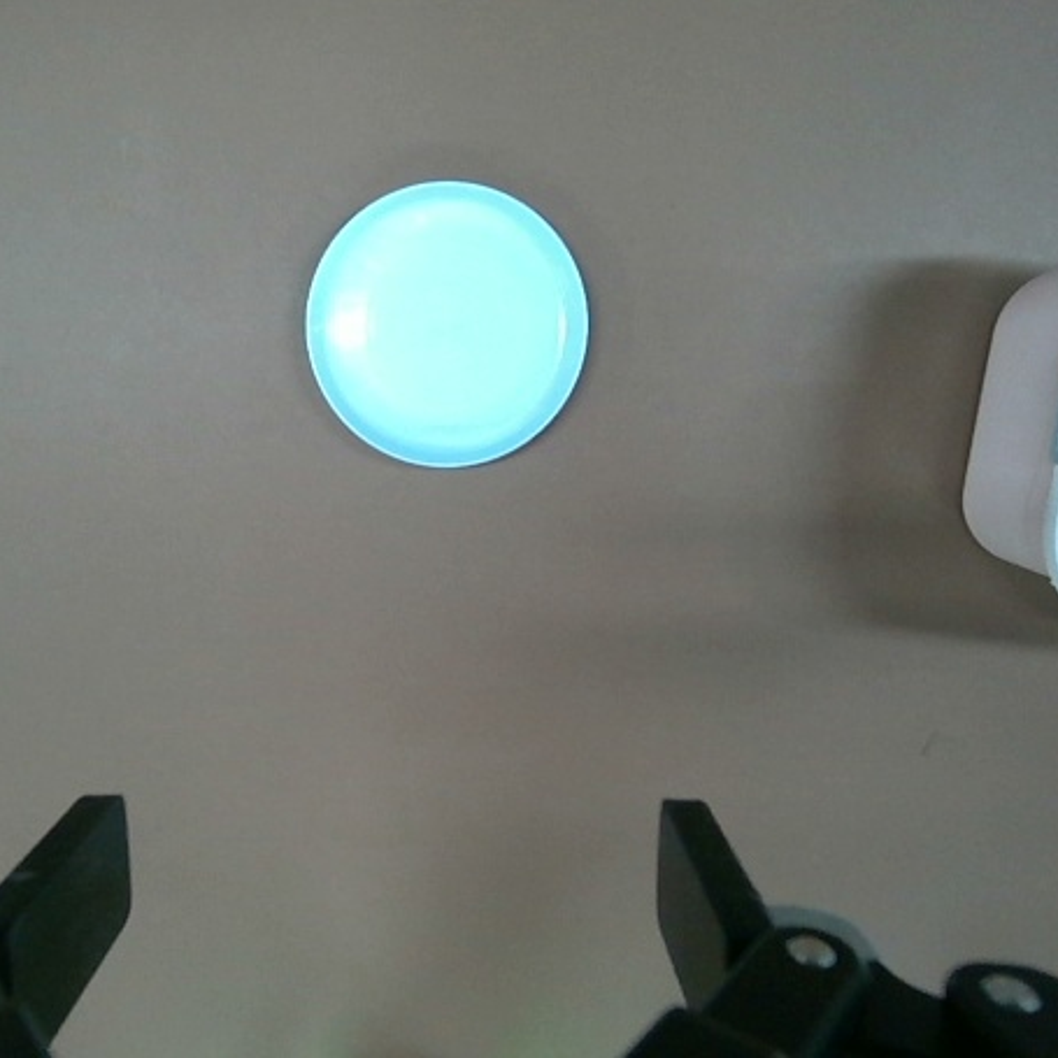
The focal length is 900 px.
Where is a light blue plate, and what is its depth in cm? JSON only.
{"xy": [449, 296], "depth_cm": 60.4}
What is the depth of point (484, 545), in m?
0.631
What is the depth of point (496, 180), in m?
0.599
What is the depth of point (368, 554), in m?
0.632
